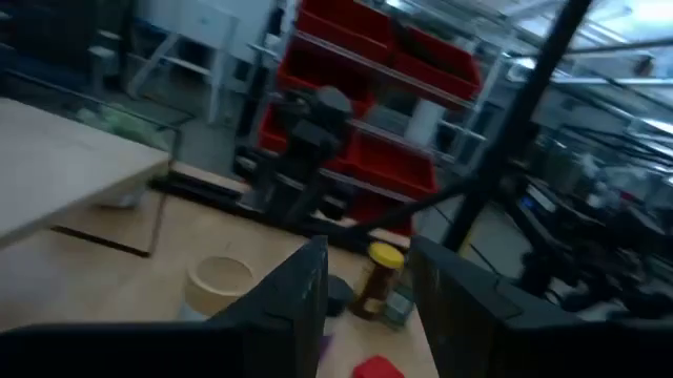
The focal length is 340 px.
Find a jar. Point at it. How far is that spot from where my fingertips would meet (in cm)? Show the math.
Where the fingertips would meet: pixel (370, 251), depth ~ 11.0 cm
Jar: pixel (386, 258), depth ~ 46.9 cm
Ahead = object depth - fingertip depth = 46.9 - 11.0 = 35.9 cm
Right of the fingertips ~ 5.6 cm
Down from the fingertips ~ 7.2 cm
Straight-line distance = sqrt(ahead**2 + right**2 + down**2) = sqrt(35.9**2 + 5.6**2 + 7.2**2) = 37.0 cm
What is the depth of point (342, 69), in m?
2.002
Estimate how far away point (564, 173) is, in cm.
447.6
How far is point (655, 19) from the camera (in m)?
3.712
